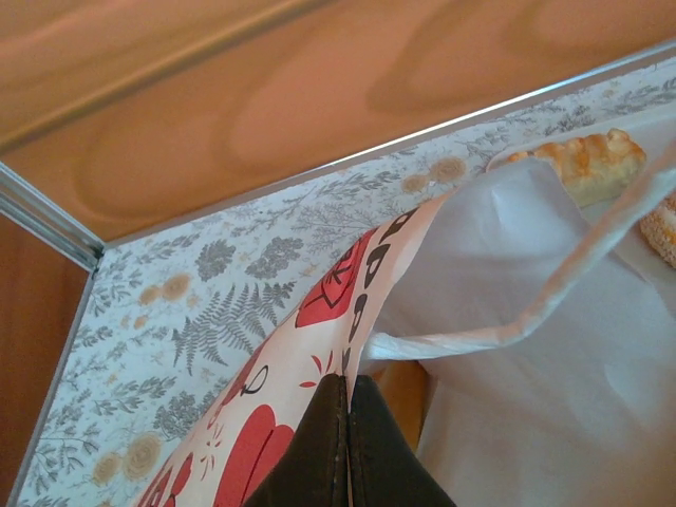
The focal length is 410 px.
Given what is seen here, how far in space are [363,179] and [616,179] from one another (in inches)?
10.30

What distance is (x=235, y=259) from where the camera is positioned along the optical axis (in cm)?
50.6

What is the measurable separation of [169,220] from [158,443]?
33.6cm

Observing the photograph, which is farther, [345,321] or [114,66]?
[114,66]

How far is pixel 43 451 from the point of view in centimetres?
43.8

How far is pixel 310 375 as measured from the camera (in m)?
0.13

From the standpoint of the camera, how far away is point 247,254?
1.651 feet

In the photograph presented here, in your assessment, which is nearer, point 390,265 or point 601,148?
point 390,265

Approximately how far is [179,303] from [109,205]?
0.757ft

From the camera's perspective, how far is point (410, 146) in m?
0.51

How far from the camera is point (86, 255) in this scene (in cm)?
65.1

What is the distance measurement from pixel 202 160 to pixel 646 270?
20.20 inches

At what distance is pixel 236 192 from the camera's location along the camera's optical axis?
61.3 cm

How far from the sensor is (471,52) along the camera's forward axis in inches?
18.79

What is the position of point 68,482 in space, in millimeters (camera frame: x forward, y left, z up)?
(404, 268, -228)

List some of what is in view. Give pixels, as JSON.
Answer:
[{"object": "cord handle", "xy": [541, 310]}]

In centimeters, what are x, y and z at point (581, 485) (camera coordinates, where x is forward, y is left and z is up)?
(26.3, -15.7, -15.0)

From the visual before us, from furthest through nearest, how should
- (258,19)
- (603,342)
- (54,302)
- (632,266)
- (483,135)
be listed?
(54,302), (483,135), (258,19), (632,266), (603,342)
